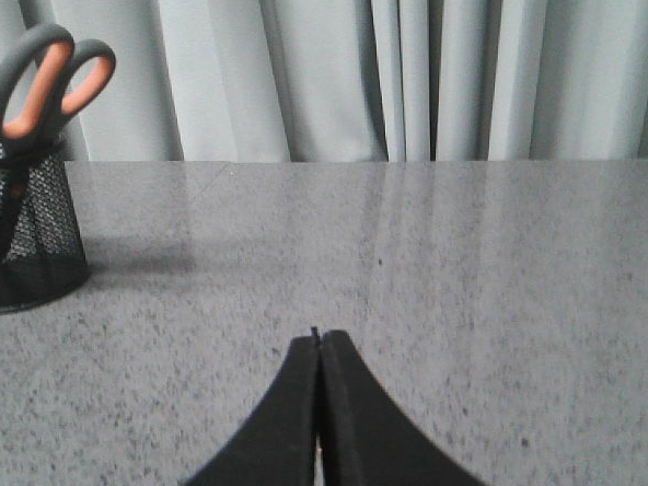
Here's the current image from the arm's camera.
Which object lies further away from the lens, the surface at (533, 163) or the surface at (361, 247)?
The surface at (533, 163).

If you measured straight from the surface at (409, 88) to the surface at (560, 203) with a ruler, what would you get? A rough figure will do.
Approximately 21 cm.

Based on this photo, what's the distance between the surface at (605, 113) and the surface at (361, 247)? A rough figure will do.
Approximately 35 cm.

Find the distance between the surface at (560, 203) and the camera. A rough figure will do.
Approximately 46 cm.

So how far away from us is the surface at (493, 117) in this picture? A rough figure will do.
Approximately 59 cm.

How far away does the surface at (605, 113) sit from the point where this was shot? A rough figure will do.
Approximately 57 cm.

What's the z-distance of the surface at (409, 88) from the camera? A rough figure will do.
Approximately 58 cm.

Please tell me the depth of the surface at (23, 386) as seen from the camera. A rough figure will do.
Approximately 27 cm.

